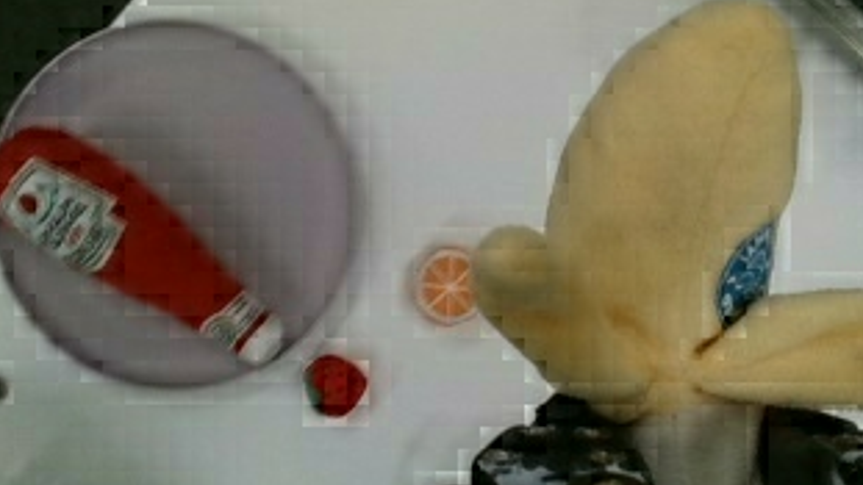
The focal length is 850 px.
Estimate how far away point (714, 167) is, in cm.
16.9
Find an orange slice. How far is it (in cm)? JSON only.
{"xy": [445, 292], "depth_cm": 59.9}
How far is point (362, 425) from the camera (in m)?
0.596
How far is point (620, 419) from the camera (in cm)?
16.6
